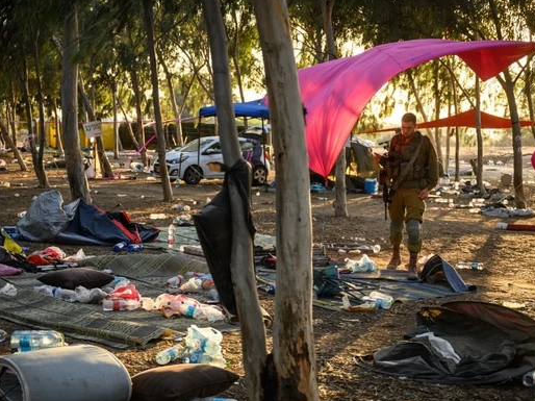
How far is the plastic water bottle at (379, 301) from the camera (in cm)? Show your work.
Edge pixels: (368, 295), (392, 304)
True size ≈ 26.3 cm
Apparent size = √((392 − 368)² + (304 − 295)²) = 26 px
Focal length ≈ 780 px
Depth = focal length × true size / apparent size = 780 × 26.3 / 26 = 789.0 cm
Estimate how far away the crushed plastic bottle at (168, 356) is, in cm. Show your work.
Edge pixels: (155, 361), (185, 348)
True size ≈ 24.7 cm
Apparent size = √((185 − 155)² + (361 − 348)²) = 33 px
Depth = focal length × true size / apparent size = 780 × 24.7 / 33 = 583.8 cm
